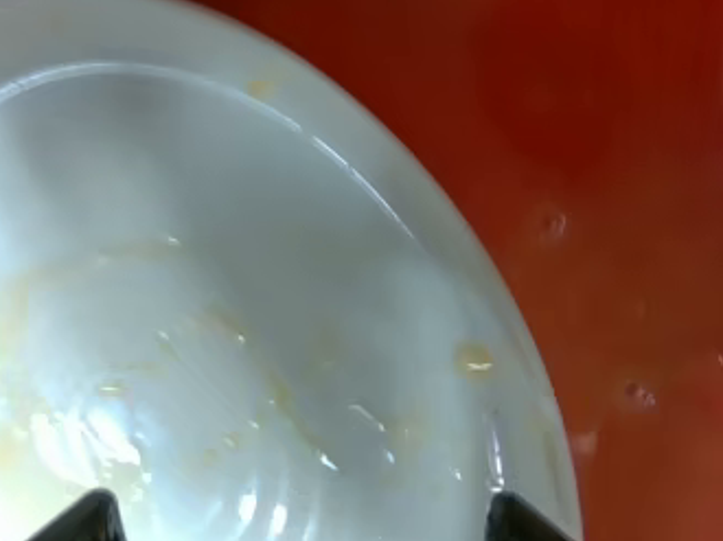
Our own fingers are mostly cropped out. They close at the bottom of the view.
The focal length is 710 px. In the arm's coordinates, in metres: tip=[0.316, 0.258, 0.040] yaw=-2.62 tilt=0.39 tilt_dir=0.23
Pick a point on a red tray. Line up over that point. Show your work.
Red tray: pixel (675, 58)
Spot straight below the gripper: (384, 386)
Gap right in the picture ~ 0.040 m
Gap up in the picture ~ 0.059 m
Picture right, in the arm's axes = (cos(yaw), sin(yaw)) = (cos(-2.62), sin(-2.62)) = (-0.867, -0.498)
Picture up, in the arm's axes = (-sin(yaw), cos(yaw)) = (0.498, -0.867)
Move = gap right * picture right + gap up * picture up = 0.040 * (-0.867, -0.498) + 0.059 * (0.498, -0.867) = (-0.005, -0.071) m
Target = tip + move = (0.316, 0.258) + (-0.005, -0.071) = (0.311, 0.187) m
Length of the move = sqrt((-0.005)**2 + (-0.071)**2) = 0.071 m
Lined up before the move (within 0.02 m)? 0.071 >= 0.02, so no
